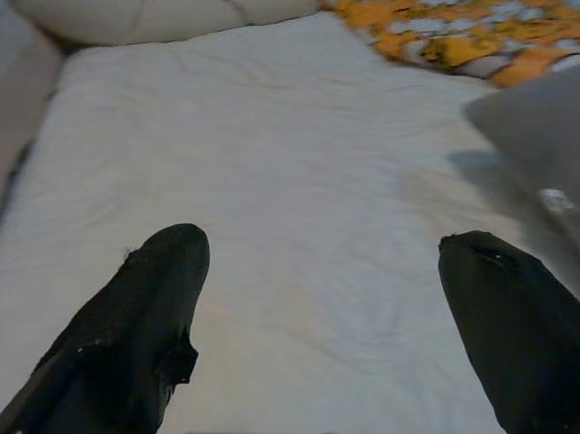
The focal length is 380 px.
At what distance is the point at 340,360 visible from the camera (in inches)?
10.65

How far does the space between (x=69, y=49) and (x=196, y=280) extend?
103.1cm

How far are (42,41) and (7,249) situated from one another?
24.51 inches

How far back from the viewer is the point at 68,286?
335mm

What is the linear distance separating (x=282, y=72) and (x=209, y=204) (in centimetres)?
41.1

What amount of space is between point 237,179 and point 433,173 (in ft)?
0.762

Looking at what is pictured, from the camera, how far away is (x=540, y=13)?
886 millimetres

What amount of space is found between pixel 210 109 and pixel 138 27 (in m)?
0.448

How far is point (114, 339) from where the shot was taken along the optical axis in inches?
2.29

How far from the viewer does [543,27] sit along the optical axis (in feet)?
2.657

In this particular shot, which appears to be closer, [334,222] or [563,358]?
[563,358]

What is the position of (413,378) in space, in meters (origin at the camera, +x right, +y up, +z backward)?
(0.085, -0.112, -0.258)

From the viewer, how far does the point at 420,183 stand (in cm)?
42.9

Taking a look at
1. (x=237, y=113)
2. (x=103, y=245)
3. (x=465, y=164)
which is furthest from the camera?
(x=237, y=113)

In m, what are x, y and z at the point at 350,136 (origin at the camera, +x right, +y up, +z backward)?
(0.085, 0.112, -0.521)

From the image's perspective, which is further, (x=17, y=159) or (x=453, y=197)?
(x=17, y=159)

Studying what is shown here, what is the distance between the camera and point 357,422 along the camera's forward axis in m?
0.238

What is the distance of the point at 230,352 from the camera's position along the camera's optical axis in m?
0.278

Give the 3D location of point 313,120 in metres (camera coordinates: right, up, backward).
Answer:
(0.036, 0.143, -0.560)

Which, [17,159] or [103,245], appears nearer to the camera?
[103,245]

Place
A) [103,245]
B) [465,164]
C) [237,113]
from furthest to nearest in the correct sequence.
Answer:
1. [237,113]
2. [465,164]
3. [103,245]

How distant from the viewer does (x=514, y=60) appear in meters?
0.597

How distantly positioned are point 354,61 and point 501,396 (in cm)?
76.0
